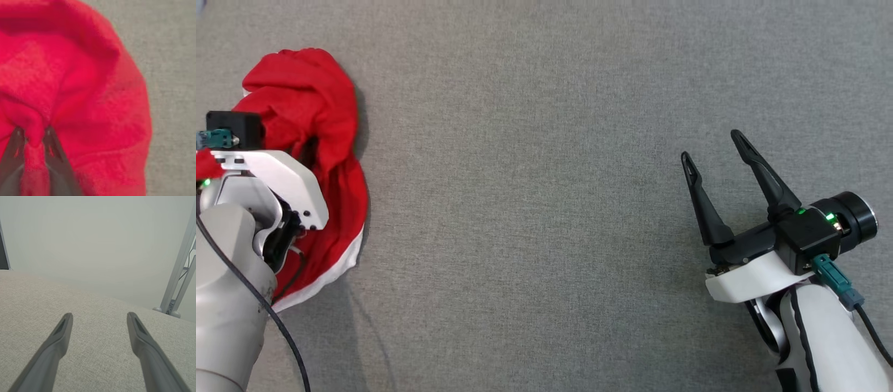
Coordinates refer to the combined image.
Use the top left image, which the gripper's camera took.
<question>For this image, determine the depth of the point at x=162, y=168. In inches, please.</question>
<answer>5.0 inches</answer>
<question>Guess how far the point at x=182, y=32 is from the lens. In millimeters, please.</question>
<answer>186 millimeters</answer>
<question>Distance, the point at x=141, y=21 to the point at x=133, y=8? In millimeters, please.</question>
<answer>16 millimeters</answer>
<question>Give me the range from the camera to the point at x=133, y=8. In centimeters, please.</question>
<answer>19.2 centimeters</answer>
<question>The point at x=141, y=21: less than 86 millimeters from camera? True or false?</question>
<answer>false</answer>
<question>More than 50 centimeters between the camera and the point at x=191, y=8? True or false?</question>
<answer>false</answer>
